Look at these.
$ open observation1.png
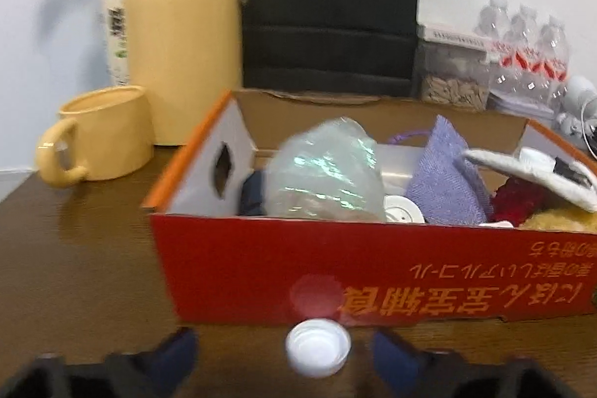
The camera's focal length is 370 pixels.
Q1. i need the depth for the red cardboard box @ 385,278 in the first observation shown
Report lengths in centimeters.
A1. 16.4 centimeters

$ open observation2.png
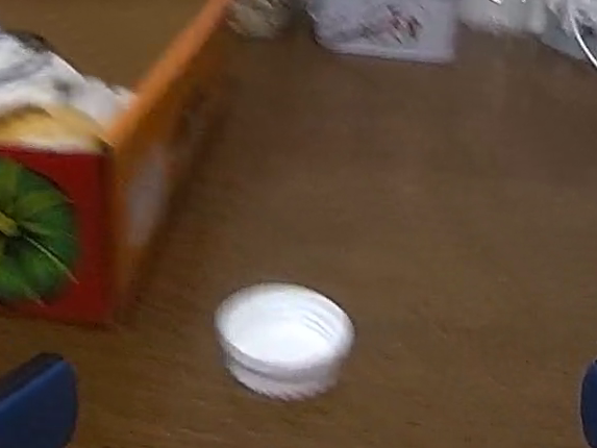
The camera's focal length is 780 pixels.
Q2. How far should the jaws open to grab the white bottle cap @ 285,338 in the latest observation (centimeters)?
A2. 4.6 centimeters

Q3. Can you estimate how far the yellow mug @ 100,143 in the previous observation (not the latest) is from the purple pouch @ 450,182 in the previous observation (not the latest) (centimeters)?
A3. 30.8 centimeters

